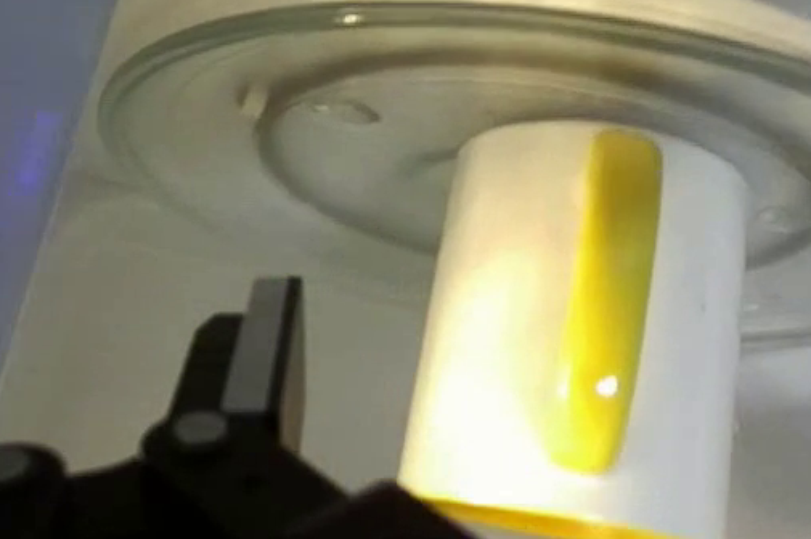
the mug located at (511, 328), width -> ~7.8 cm
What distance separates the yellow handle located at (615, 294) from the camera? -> ~26.3 cm
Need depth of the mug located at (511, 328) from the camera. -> ~26.6 cm
